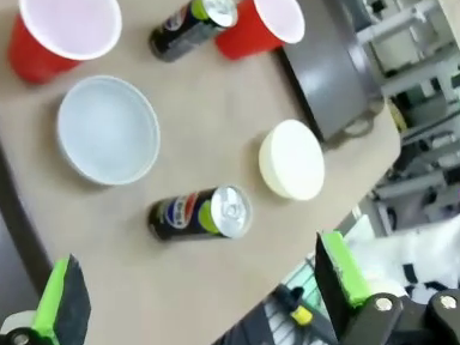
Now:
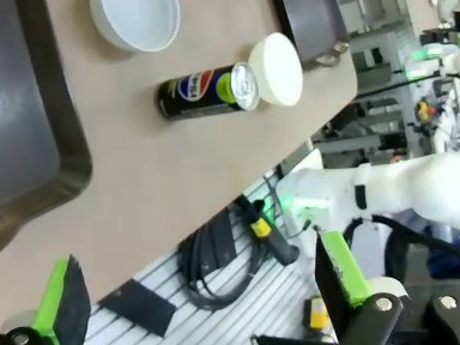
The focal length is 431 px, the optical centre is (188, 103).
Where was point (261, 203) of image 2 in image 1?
[300, 290]
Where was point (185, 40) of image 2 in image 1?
[179, 149]
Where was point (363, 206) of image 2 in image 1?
[414, 281]
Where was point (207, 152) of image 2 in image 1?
[216, 265]
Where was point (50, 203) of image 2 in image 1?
out of view
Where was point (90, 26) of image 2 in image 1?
[65, 160]
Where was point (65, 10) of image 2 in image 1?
[34, 148]
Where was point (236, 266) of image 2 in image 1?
out of view
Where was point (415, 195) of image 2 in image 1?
out of view
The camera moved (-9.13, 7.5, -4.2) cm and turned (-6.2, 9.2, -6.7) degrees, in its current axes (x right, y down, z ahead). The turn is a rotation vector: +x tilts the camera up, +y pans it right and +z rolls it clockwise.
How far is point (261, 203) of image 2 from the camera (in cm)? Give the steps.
Match in image 1: (300, 290)
Lens distortion: too large to triangulate
Estimated depth ≈ 78.6 cm
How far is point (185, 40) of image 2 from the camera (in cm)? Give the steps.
Match in image 1: (179, 149)
Lens distortion: small
Corrected for the turn = (179, 149) rotated by (6.2, -9.2, 6.7) degrees = (107, 97)
Disparity in x = 107 - 185 = -78 px
Pixels from centre = 107 - 188 = -81 px
Depth = (focal length × move right - pixels from centre × move ahead) / disparity = (431 × (-9.13) - (-81) × (-4.2)) / (-78) = (-3935.03 - 340.2) / (-78) = -4275.23 / (-78) = 54.8 cm
